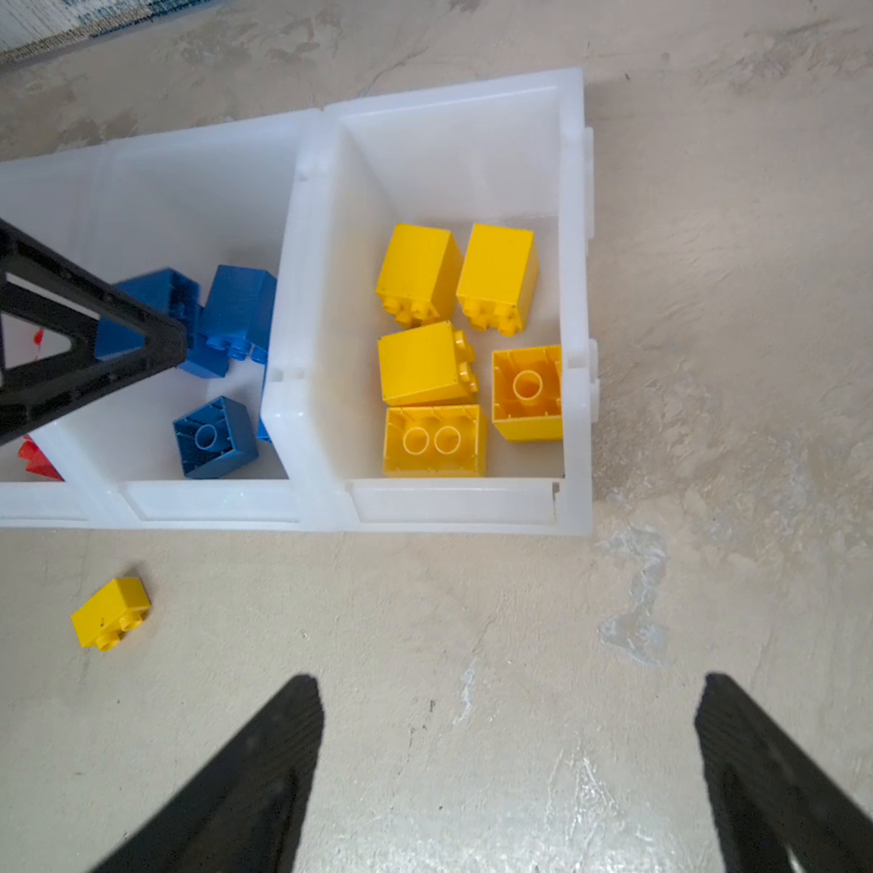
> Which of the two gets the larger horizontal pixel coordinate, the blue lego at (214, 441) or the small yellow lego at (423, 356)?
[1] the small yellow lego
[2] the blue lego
1
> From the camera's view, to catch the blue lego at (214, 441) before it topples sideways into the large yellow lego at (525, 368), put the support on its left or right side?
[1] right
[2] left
1
